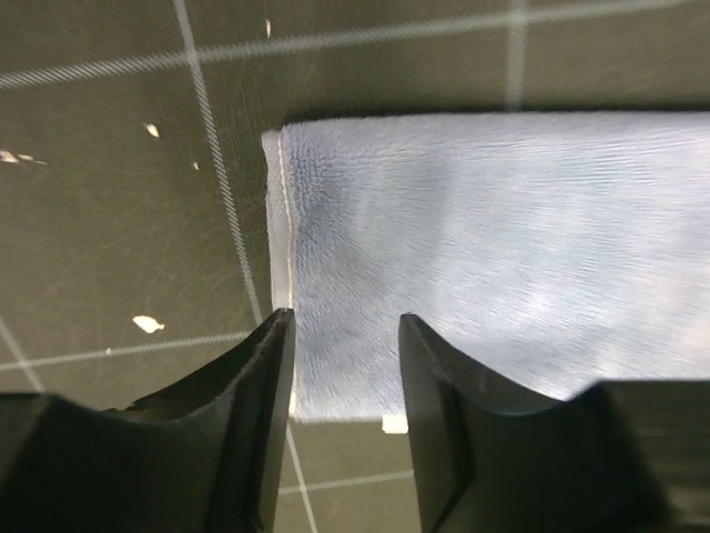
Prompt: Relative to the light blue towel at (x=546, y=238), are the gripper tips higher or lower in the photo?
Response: lower

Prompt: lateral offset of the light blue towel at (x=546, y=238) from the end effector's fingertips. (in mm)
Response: right: 73 mm

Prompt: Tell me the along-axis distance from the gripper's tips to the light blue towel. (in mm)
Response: approximately 27 mm

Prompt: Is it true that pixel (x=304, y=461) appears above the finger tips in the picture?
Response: no

